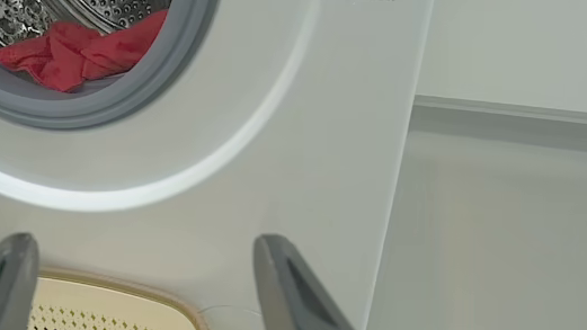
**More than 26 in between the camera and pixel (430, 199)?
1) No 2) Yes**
2)

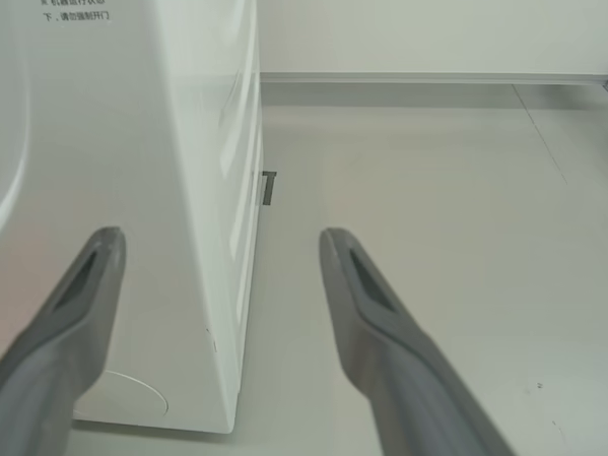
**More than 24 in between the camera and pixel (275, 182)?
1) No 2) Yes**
2)

